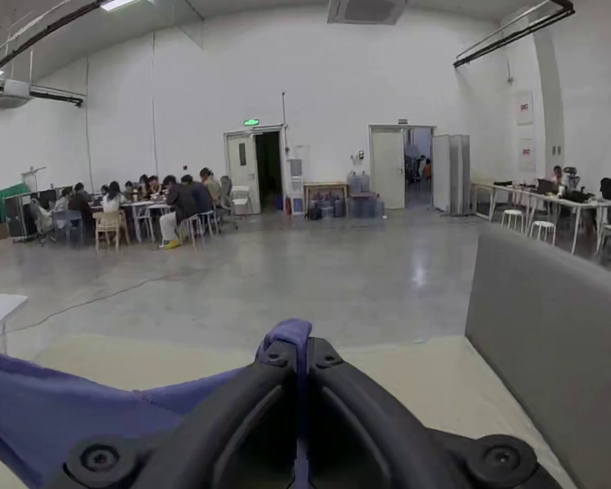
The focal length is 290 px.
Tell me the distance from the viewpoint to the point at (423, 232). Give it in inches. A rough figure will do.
197 inches

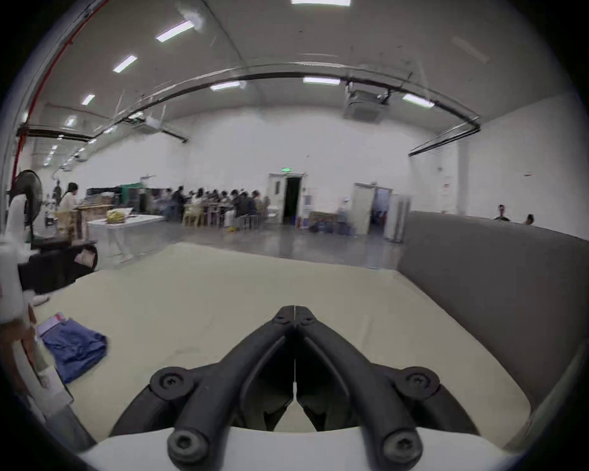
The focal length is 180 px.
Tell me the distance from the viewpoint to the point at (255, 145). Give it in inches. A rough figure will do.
279 inches

